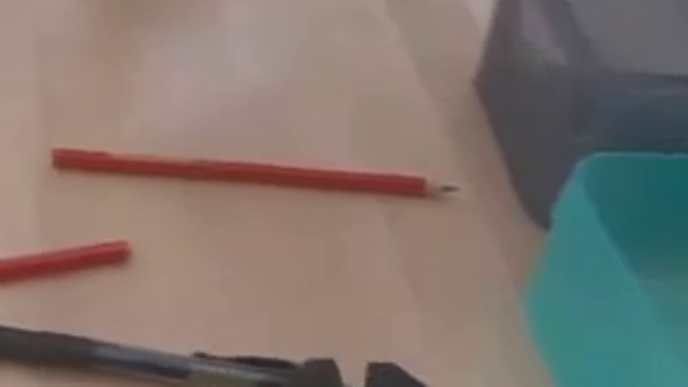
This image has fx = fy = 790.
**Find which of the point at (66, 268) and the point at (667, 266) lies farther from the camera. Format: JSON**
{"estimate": "point at (667, 266)"}

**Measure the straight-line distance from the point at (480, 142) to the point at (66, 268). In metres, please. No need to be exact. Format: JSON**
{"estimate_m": 0.21}

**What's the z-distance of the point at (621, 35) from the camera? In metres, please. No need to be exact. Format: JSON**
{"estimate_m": 0.43}

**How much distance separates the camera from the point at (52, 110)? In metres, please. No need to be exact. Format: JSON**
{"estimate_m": 0.34}

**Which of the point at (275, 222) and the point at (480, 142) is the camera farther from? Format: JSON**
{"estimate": "point at (480, 142)"}

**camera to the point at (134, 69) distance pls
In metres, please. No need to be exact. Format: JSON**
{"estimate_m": 0.37}

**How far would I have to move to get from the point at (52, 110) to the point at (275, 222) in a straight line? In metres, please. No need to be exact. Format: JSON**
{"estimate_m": 0.11}

